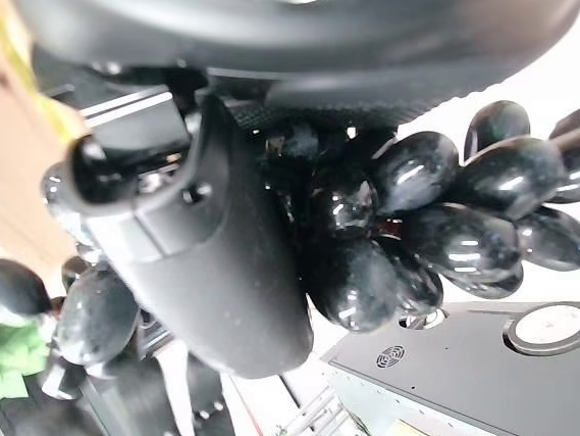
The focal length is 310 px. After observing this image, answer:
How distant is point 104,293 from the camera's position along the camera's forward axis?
97 millimetres

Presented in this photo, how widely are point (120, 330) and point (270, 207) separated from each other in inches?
2.82

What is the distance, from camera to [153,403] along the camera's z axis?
0.136m

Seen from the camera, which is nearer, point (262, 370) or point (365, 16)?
point (365, 16)

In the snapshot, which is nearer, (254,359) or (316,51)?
(316,51)

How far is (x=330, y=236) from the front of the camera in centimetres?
7.9

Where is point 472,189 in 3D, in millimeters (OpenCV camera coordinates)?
(50, -8, 84)

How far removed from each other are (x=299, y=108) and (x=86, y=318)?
9.1cm

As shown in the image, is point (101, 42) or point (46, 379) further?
point (46, 379)

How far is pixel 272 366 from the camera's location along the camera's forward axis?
84 mm

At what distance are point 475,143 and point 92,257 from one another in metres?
0.127

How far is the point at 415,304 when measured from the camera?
0.090 meters

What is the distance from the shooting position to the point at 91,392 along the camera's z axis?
12.5 centimetres

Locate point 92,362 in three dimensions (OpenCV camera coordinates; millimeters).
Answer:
(-64, 47, 98)

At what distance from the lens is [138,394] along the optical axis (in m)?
0.129

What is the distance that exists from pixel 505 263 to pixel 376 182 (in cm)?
4.0

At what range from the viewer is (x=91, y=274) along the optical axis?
98 millimetres

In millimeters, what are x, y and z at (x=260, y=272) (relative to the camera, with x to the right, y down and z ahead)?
(-7, 12, 69)

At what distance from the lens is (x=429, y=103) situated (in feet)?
0.213

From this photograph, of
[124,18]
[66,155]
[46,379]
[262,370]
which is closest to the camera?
[124,18]

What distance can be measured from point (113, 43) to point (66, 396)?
14.1cm

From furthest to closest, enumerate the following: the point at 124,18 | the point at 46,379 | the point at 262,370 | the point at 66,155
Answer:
the point at 46,379, the point at 262,370, the point at 66,155, the point at 124,18

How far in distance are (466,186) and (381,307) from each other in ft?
0.135
